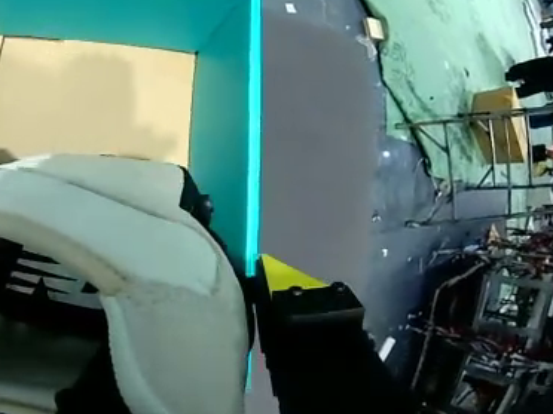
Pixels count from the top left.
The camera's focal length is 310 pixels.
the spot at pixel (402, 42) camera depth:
5.4 feet
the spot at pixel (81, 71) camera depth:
0.8 feet
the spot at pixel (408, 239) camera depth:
5.9 feet
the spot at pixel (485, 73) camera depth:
8.2 feet
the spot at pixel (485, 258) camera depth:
5.1 feet
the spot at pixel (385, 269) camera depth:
5.6 feet
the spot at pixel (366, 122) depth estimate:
1.4 feet
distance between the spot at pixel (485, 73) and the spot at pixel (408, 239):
6.9 feet
